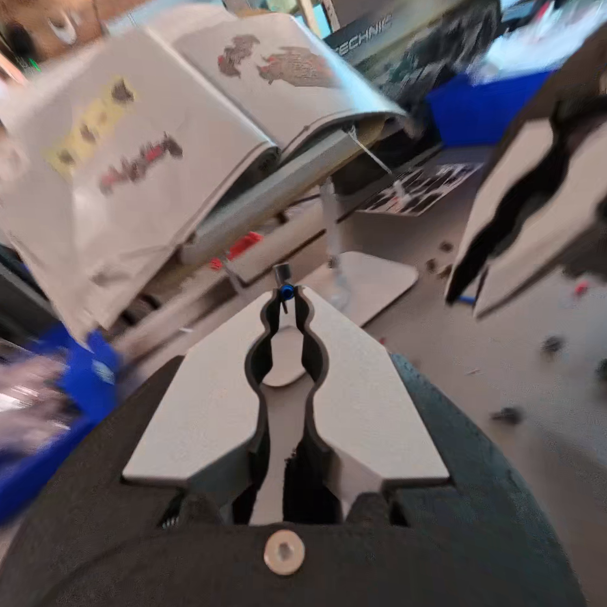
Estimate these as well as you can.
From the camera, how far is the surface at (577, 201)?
The depth is 15.0 centimeters.
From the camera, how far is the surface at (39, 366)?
The depth is 48.4 centimeters.
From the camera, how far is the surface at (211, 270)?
The depth is 197.7 centimeters.
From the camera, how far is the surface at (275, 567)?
The depth is 4.7 centimeters.
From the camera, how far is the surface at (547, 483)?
The depth is 19.2 centimeters.
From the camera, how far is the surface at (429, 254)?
The depth is 42.4 centimeters.
